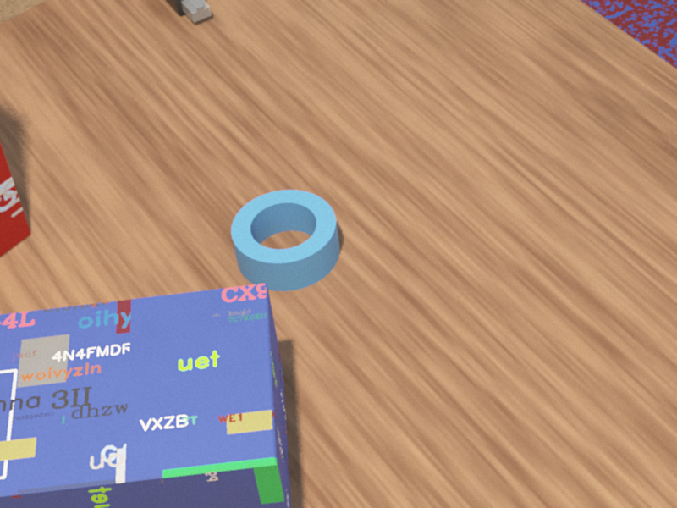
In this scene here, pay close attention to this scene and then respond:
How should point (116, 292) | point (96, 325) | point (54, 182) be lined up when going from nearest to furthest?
point (96, 325)
point (116, 292)
point (54, 182)

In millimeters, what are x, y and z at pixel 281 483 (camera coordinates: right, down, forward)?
(-22, 89, 580)

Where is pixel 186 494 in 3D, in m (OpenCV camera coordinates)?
(-0.058, 0.092, 0.575)

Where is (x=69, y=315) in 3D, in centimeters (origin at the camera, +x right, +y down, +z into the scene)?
(-11.4, 2.6, 63.1)

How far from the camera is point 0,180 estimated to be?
721mm

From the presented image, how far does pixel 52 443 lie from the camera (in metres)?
0.583

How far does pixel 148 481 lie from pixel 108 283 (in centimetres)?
17.7

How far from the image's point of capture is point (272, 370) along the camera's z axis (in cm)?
60.8

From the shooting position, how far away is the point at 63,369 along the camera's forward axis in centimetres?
61.0

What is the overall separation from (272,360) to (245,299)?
0.033m

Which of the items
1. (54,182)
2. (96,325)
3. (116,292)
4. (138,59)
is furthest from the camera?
(138,59)

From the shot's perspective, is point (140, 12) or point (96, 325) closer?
point (96, 325)

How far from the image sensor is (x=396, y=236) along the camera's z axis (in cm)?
72.8

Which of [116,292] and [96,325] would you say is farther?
[116,292]

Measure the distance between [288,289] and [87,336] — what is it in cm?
12.0

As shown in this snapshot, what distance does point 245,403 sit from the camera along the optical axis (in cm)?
58.8

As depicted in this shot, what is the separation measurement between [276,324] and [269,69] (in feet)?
0.631

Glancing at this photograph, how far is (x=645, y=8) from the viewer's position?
1920 mm

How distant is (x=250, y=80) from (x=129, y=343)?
0.251 m

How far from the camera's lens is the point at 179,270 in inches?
28.59

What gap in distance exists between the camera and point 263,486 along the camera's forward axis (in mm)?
575

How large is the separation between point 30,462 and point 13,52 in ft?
1.170
